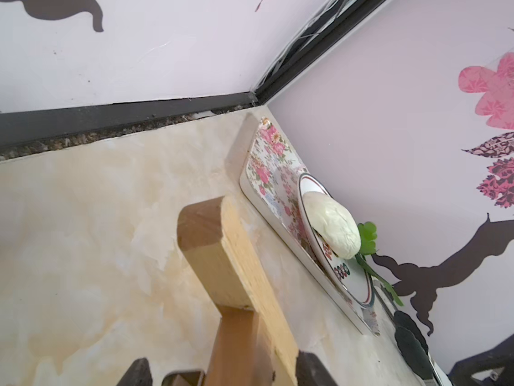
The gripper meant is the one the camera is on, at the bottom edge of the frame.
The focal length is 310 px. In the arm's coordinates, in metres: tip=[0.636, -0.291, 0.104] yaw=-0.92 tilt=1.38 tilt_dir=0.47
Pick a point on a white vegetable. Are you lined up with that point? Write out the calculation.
White vegetable: pixel (331, 219)
Spot straight below the gripper: (221, 375)
Gap right in the image ≈ 0.247 m
Gap up in the image ≈ 0.262 m
Image right, in the arm's axes = (cos(yaw), sin(yaw)) = (cos(-0.92), sin(-0.92)) = (0.606, -0.796)
Image up, in the arm's axes = (-sin(yaw), cos(yaw)) = (0.796, 0.606)
Move = gap right × image right + gap up × image up = 0.247 × (0.606, -0.796) + 0.262 × (0.796, 0.606) = (0.358, -0.038) m
Goal = tip + move = (0.636, -0.291) + (0.358, -0.038) = (0.994, -0.329) m
Length of the move = √(0.358² + (-0.038)²) = 0.360 m
Lined up (within 0.02 m)? 0.360 ≥ 0.02, so no
